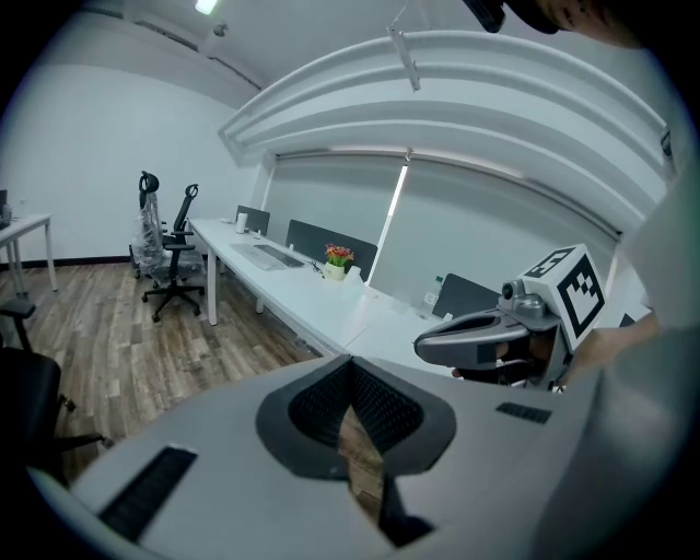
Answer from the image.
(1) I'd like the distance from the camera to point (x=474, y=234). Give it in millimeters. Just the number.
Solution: 907
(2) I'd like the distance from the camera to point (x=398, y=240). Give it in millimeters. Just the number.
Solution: 1175
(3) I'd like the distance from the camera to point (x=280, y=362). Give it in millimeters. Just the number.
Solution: 1106
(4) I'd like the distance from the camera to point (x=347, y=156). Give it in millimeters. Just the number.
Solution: 1344
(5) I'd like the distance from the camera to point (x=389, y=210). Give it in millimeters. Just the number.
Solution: 1191
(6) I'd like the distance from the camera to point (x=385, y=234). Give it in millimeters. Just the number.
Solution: 1224
